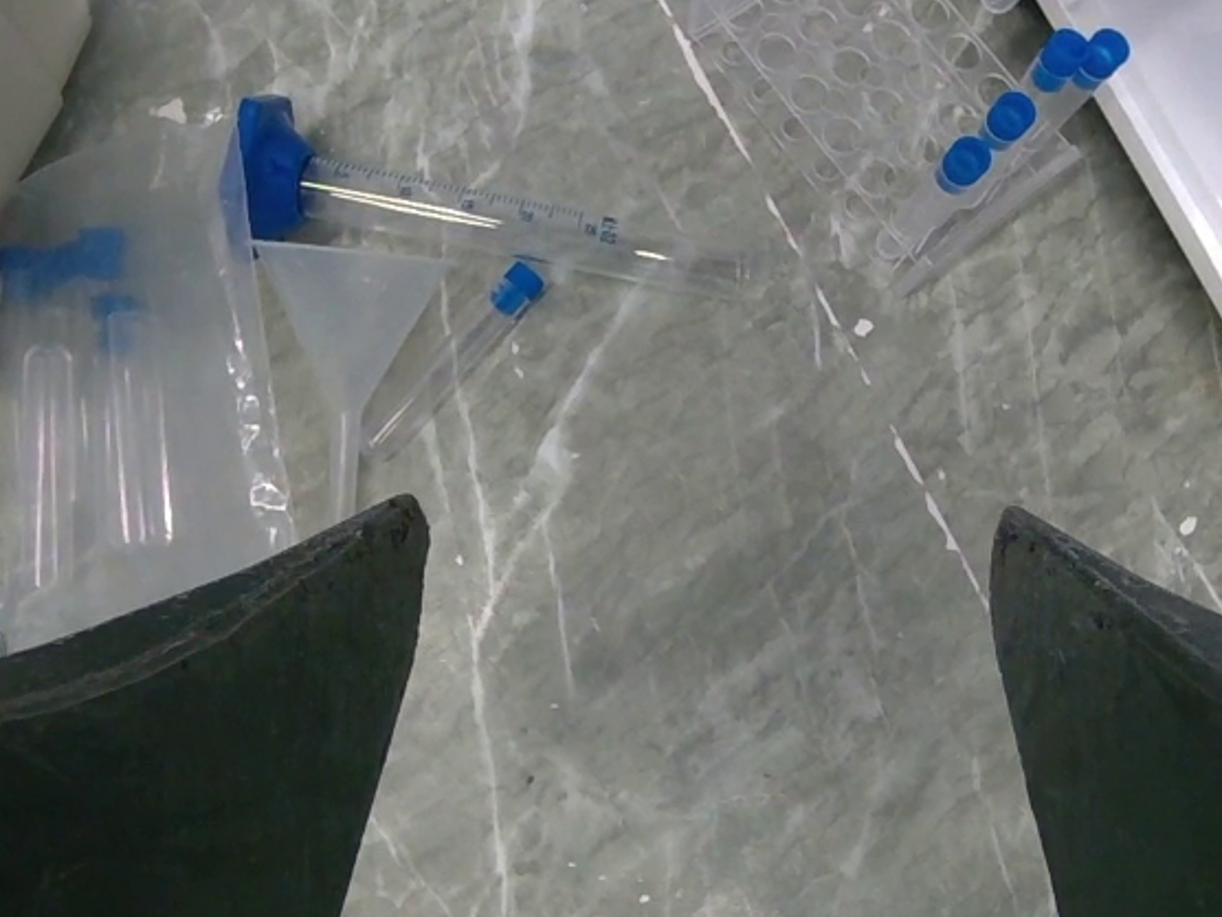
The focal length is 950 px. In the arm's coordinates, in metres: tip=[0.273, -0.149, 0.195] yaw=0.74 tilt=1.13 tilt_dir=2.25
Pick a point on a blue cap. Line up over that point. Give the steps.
Blue cap: pixel (273, 150)
Where the gripper would land: (659, 583)
Gap right in the picture: about -0.128 m
Gap up in the picture: about 0.129 m
Picture right, in the arm's axes = (cos(yaw), sin(yaw)) = (cos(0.74), sin(0.74)) = (0.738, 0.674)
Picture up, in the arm's axes = (-sin(yaw), cos(yaw)) = (-0.674, 0.738)
Move = gap right * picture right + gap up * picture up = -0.128 * (0.738, 0.674) + 0.129 * (-0.674, 0.738) = (-0.181, 0.009) m
Goal = tip + move = (0.273, -0.149) + (-0.181, 0.009) = (0.092, -0.140) m
Distance to move = sqrt((-0.181)^2 + 0.009^2) = 0.181 m
Lined up already (within 0.02 m)? 0.181 >= 0.02, so no
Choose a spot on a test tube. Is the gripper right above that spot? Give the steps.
Test tube: pixel (519, 291)
Where the gripper would land: (659, 583)
Gap right in the picture: about -0.053 m
Gap up in the picture: about 0.098 m
Picture right, in the arm's axes = (cos(yaw), sin(yaw)) = (cos(0.74), sin(0.74)) = (0.738, 0.674)
Picture up, in the arm's axes = (-sin(yaw), cos(yaw)) = (-0.674, 0.738)
Move = gap right * picture right + gap up * picture up = -0.053 * (0.738, 0.674) + 0.098 * (-0.674, 0.738) = (-0.105, 0.037) m
Goal = tip + move = (0.273, -0.149) + (-0.105, 0.037) = (0.168, -0.112) m
Distance to move = sqrt((-0.105)^2 + 0.037^2) = 0.111 m
Lined up (within 0.02 m)? 0.111 >= 0.02, so no
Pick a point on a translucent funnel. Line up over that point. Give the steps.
Translucent funnel: pixel (350, 291)
Where the gripper would land: (659, 583)
Gap right in the picture: about -0.110 m
Gap up in the picture: about 0.096 m
Picture right, in the arm's axes = (cos(yaw), sin(yaw)) = (cos(0.74), sin(0.74)) = (0.738, 0.674)
Picture up, in the arm's axes = (-sin(yaw), cos(yaw)) = (-0.674, 0.738)
Move = gap right * picture right + gap up * picture up = -0.110 * (0.738, 0.674) + 0.096 * (-0.674, 0.738) = (-0.146, -0.003) m
Goal = tip + move = (0.273, -0.149) + (-0.146, -0.003) = (0.127, -0.152) m
Distance to move = sqrt((-0.146)^2 + (-0.003)^2) = 0.146 m
Lined up already (within 0.02 m)? 0.146 >= 0.02, so no
